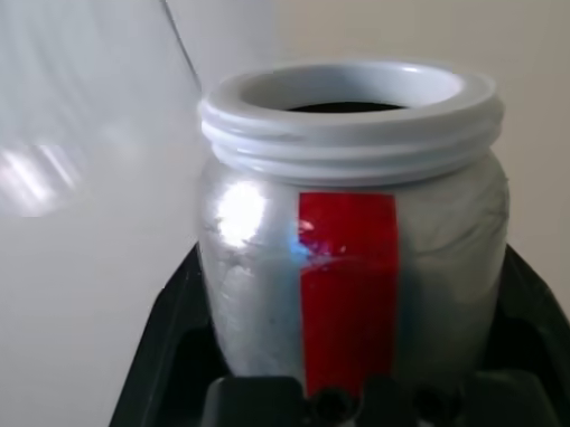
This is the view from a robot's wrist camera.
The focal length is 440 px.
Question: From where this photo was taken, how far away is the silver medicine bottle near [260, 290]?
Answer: 6.9 cm

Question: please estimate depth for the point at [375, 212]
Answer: 6.3 cm

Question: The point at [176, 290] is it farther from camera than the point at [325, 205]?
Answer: yes

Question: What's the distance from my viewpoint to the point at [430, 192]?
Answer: 6.5 cm

